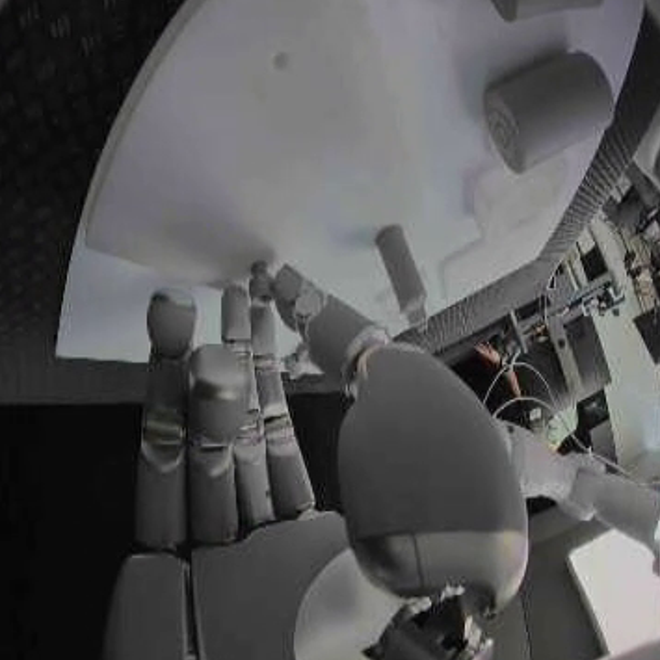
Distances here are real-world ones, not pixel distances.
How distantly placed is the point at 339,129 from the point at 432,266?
0.543ft

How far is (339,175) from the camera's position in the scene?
0.340 feet

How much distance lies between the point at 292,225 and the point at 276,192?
0.067 ft

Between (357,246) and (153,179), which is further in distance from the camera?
(357,246)

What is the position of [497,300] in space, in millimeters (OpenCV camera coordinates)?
(358, -60, 469)

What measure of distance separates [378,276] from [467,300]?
10.54 inches

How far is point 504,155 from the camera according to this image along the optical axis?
95mm

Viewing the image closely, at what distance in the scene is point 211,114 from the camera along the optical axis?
0.064 metres

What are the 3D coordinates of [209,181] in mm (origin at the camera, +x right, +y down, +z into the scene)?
(-44, -45, 81)

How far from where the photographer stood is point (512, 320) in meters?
1.086

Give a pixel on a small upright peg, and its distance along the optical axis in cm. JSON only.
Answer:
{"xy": [402, 272], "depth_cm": 12.7}

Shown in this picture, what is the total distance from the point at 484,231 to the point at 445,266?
49 millimetres

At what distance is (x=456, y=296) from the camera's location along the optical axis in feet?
1.088

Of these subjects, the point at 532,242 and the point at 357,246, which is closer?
the point at 357,246

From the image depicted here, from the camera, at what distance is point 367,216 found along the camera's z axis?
13.2 centimetres

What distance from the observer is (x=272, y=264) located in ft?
0.441

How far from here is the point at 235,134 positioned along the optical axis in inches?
2.84

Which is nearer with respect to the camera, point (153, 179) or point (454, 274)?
point (153, 179)
